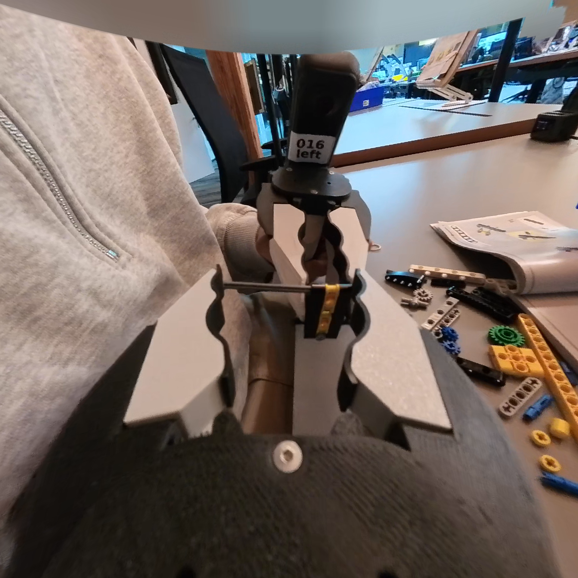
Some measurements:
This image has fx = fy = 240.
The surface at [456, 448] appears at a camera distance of 5.5 cm.
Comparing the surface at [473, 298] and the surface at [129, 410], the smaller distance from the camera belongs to the surface at [129, 410].
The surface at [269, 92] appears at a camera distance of 72.4 cm.
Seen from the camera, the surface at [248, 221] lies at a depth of 31.0 cm.
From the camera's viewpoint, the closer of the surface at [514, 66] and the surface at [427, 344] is the surface at [427, 344].
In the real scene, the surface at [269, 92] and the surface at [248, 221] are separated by 65.0 cm, point to point.
